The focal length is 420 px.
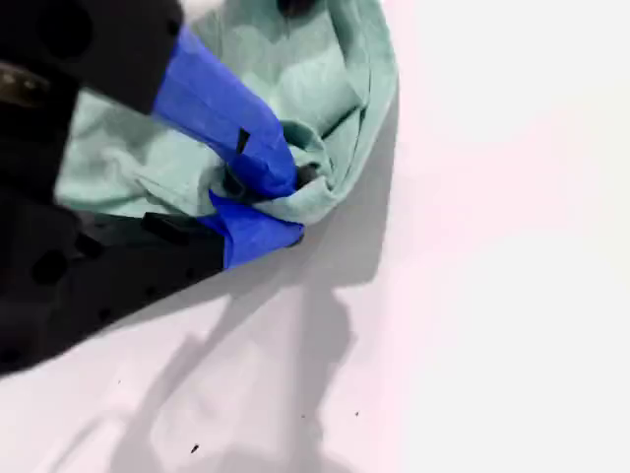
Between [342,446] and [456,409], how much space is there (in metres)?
0.037

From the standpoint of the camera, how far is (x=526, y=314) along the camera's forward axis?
0.128 meters

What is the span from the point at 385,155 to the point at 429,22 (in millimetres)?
66

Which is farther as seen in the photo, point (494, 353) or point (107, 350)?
point (107, 350)

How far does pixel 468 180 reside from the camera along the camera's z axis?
14.6 centimetres

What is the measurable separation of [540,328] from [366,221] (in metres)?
0.067

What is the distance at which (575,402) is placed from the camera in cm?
11.7

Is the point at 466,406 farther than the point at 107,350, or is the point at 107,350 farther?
the point at 107,350

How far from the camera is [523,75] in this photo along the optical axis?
0.152 m

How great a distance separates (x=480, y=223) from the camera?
0.140 metres

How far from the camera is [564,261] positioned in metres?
0.128

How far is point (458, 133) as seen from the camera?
15.3 centimetres

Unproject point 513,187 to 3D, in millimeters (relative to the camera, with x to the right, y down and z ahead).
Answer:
(58, -15, 140)

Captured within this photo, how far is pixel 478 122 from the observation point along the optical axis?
0.498 feet

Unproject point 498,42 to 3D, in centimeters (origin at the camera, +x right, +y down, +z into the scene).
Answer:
(6.0, -7.6, 16.1)

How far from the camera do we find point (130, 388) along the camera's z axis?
0.553 feet

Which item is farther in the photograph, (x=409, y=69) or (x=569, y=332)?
(x=409, y=69)

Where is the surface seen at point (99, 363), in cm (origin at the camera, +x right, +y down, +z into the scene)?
(-9.8, 6.1, 17.9)

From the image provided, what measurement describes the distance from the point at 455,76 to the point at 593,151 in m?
0.058

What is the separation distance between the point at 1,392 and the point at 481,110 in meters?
0.243

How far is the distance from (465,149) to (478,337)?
70 millimetres
